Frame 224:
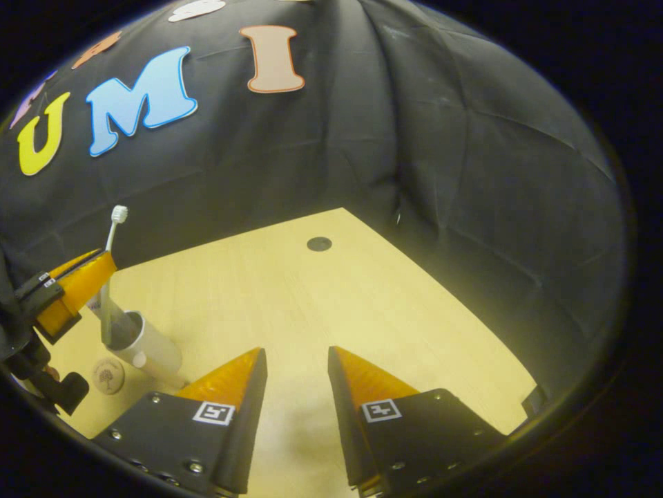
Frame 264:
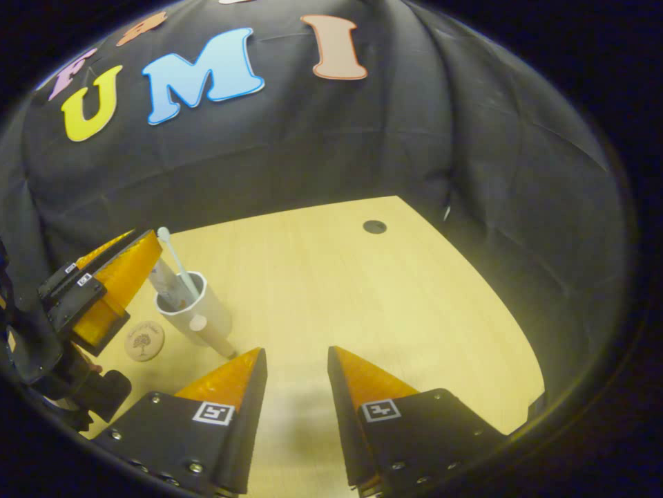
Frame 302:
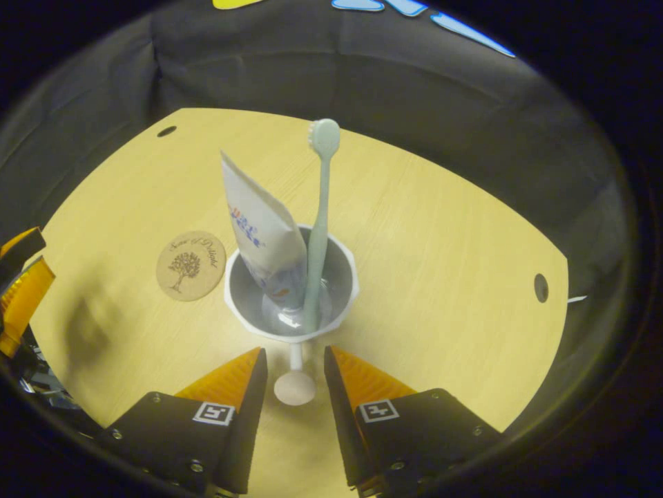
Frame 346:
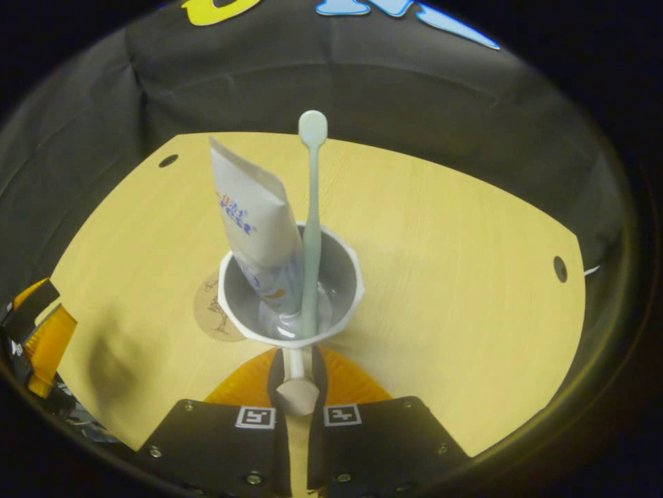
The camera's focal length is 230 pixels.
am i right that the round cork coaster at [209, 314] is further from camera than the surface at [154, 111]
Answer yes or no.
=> no
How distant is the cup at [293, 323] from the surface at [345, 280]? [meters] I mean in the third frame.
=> approximately 0.075 metres
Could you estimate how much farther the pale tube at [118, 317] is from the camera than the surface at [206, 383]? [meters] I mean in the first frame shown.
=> approximately 0.075 metres
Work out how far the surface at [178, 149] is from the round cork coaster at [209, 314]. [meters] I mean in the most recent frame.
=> approximately 0.508 metres
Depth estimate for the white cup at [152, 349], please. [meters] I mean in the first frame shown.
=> approximately 0.179 metres
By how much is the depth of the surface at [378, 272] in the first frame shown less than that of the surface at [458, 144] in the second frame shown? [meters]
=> 0.111 metres
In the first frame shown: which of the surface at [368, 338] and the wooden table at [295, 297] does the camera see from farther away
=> the wooden table at [295, 297]
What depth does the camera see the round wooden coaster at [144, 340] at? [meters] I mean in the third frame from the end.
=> approximately 0.242 metres
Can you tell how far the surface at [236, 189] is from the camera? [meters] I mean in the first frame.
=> approximately 0.532 metres
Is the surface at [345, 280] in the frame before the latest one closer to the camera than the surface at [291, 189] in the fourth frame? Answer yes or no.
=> yes
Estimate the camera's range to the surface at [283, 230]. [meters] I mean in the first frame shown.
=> approximately 0.550 metres
